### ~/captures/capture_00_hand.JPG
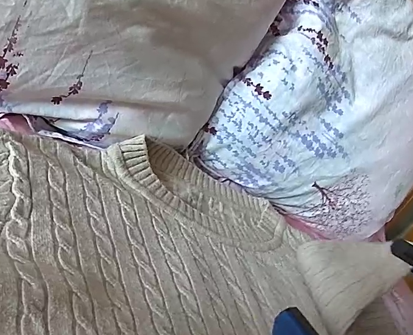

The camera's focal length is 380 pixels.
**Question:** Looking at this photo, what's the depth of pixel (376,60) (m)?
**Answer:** 0.42 metres.

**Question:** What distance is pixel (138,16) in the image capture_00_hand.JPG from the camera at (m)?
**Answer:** 0.25 metres.

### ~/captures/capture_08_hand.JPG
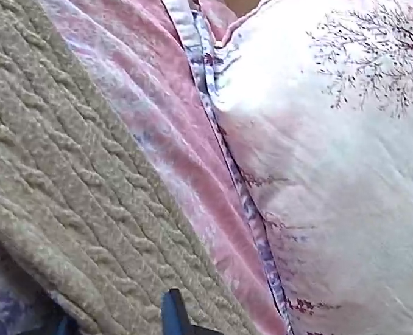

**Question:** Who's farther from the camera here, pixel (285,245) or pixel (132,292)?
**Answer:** Pixel (285,245).

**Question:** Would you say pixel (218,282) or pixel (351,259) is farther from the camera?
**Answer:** Pixel (351,259).

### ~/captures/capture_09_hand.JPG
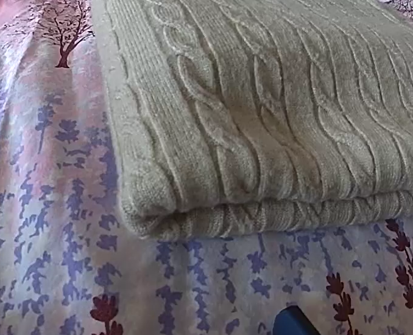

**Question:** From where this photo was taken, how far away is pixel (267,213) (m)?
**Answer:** 0.13 metres.

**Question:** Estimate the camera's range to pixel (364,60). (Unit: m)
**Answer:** 0.16 metres.

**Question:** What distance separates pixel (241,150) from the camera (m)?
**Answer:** 0.11 metres.

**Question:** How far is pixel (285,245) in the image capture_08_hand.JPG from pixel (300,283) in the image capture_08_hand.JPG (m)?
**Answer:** 0.04 metres.

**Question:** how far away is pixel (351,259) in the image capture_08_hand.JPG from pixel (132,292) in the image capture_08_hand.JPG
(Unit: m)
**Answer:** 0.19 metres.

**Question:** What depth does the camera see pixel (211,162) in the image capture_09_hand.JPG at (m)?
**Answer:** 0.11 metres.

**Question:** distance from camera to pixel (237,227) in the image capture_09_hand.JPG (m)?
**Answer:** 0.13 metres.

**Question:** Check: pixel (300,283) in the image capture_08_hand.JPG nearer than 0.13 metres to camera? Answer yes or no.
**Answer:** No.

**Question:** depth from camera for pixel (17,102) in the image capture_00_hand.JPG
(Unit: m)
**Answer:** 0.25 metres.

